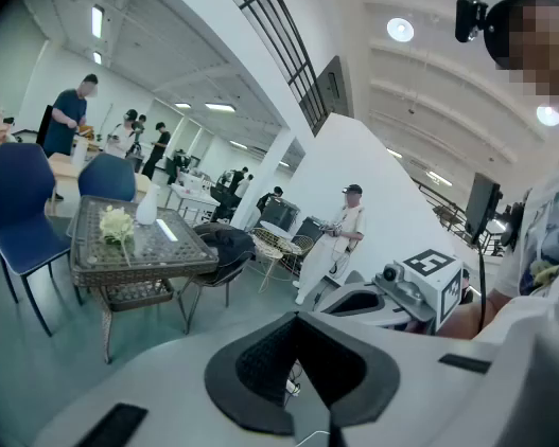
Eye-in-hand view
I'm trying to figure out if point (x=306, y=129) or point (x=414, y=282) is closer to the camera. Which? Reply in plain English.
I'd say point (x=414, y=282).

What's the length of the vector from point (x=334, y=208) to point (x=306, y=129)? Reply in plain English.
Best guess: 1.88 m.

Compare point (x=314, y=111) with point (x=376, y=126): which one is closer to the camera? Reply in plain English.
Pretty sure it's point (x=314, y=111).

What's the distance to point (x=334, y=208) from the camera position? Reply in plain English.
Roughly 3.44 m.

Where along the depth axis is point (x=303, y=183), counting from the camera? Reply in plain English.
3.78 m.

Checking: how far is point (x=339, y=164) from my camera right now? Reply in plain English.
Looks like 3.47 m.

need distance point (x=414, y=282) to point (x=303, y=183)
Reply in plain English.
Close to 3.80 m.

